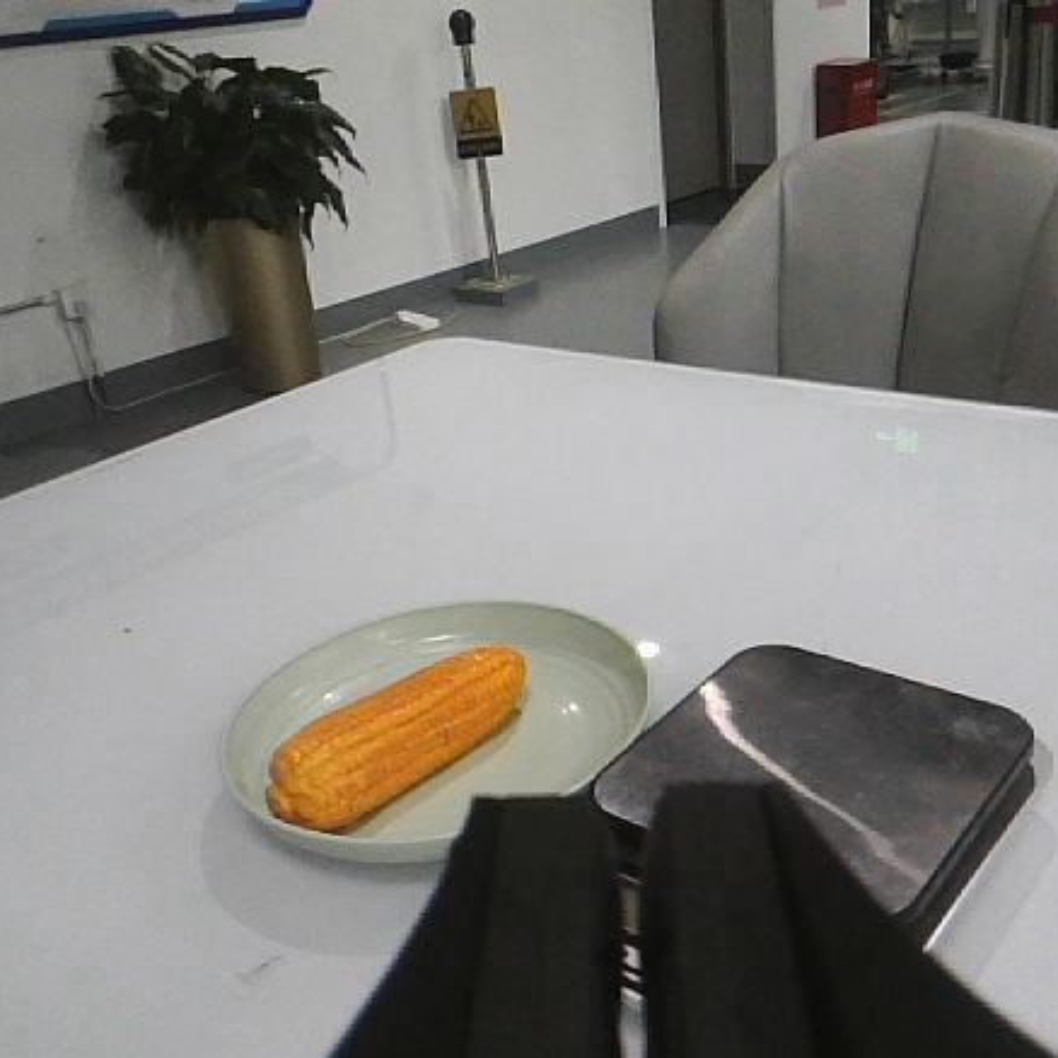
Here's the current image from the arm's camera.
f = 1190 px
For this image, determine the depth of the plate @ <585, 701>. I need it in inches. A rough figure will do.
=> Around 23 in.
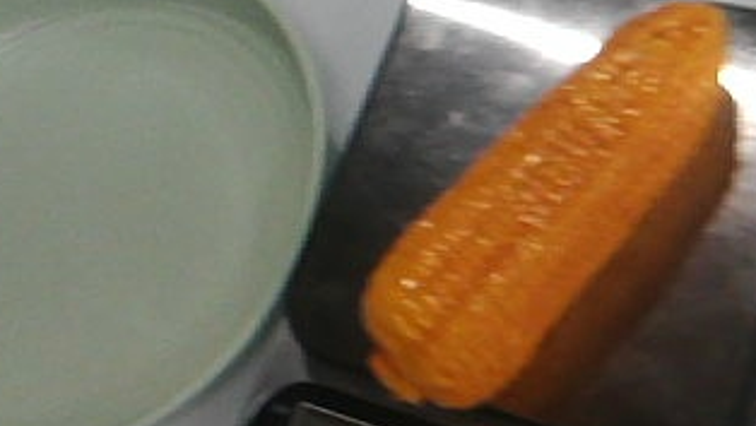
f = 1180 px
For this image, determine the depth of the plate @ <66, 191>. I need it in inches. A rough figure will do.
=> Around 17 in.
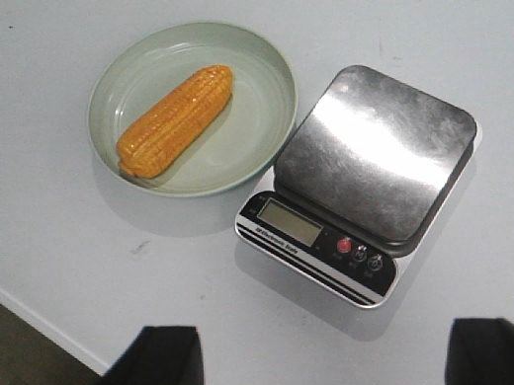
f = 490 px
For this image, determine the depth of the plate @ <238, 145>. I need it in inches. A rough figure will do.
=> Around 18 in.
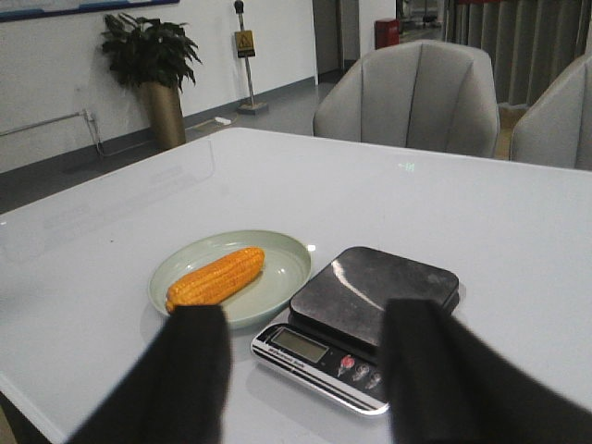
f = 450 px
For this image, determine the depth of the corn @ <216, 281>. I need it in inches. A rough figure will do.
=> Around 20 in.
